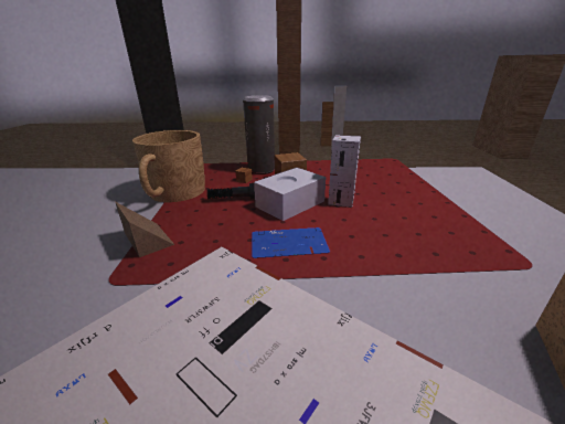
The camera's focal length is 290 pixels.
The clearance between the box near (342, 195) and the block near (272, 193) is 0.7 cm.
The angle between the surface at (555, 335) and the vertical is 0 deg.
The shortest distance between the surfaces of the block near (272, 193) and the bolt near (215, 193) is 1.1 cm.
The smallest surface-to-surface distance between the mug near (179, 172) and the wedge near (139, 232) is 4.2 cm.
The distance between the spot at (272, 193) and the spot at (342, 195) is 10.3 cm.
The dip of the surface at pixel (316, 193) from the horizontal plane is 90 deg.
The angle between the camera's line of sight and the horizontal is 28 deg.
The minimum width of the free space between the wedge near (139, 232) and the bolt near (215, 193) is 8.2 cm.
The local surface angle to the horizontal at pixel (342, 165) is 90 deg.
